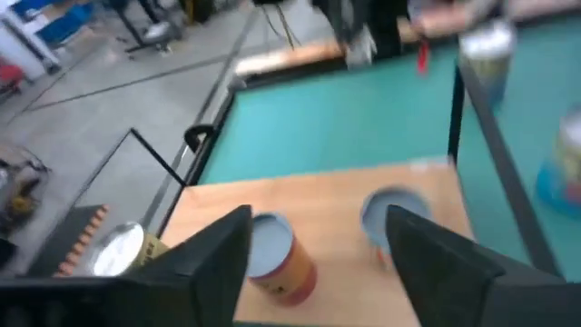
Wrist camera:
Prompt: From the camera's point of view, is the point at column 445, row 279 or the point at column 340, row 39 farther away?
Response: point at column 340, row 39

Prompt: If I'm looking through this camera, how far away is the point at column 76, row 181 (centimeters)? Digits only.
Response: 249.7

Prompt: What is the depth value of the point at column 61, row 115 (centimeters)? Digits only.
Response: 363.0

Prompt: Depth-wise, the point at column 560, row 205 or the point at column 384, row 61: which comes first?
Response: point at column 560, row 205

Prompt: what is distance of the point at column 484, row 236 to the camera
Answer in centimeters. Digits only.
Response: 33.1

